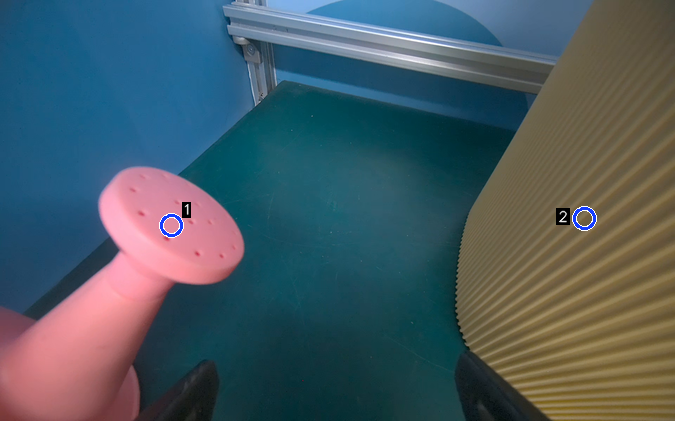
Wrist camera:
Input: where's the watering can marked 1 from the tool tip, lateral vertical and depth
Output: left: 4.7 cm; up: 5.8 cm; forward: 0.3 cm
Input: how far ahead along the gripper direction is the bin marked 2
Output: 2.4 cm
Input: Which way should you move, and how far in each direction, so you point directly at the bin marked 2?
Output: right: 10.1 cm; up: 5.0 cm
